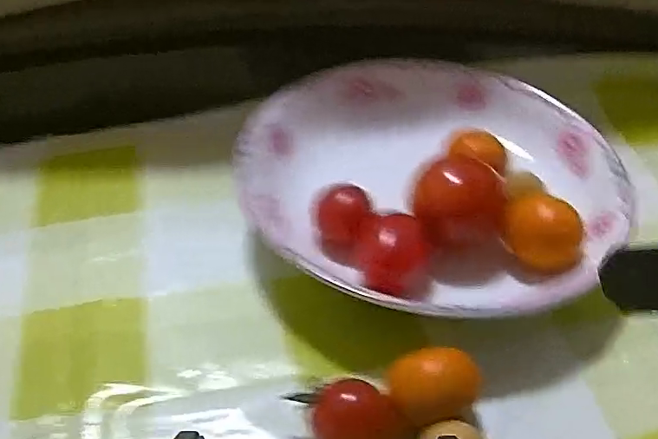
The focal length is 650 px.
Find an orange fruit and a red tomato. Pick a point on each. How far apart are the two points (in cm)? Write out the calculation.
Orange fruit: pixel (433, 384), depth ≈ 20.9 cm
Red tomato: pixel (355, 415), depth ≈ 20.3 cm
Gap in the image plane ≈ 2.7 cm
Depth gap = 20.9 − 20.3 = 0.6 cm
Straight-line distance = √(gap in the image plane² + depth gap²) = √(2.7² + 0.6²) = 2.8 cm
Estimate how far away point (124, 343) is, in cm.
24.6
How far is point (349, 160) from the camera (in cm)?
31.2
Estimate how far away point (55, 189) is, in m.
0.308
